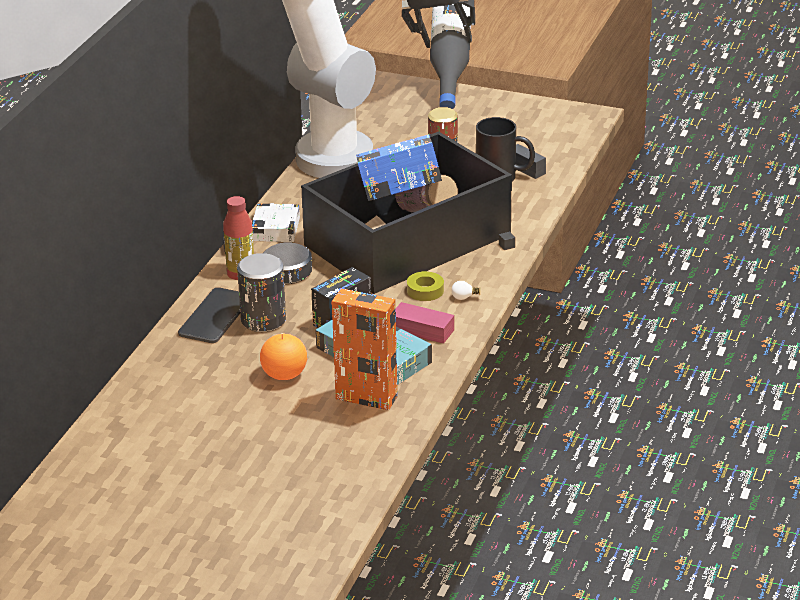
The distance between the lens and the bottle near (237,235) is 3.41 m.
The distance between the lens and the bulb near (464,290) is 3.38 m.
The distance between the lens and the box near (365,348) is 3.10 m.
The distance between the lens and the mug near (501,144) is 3.67 m.
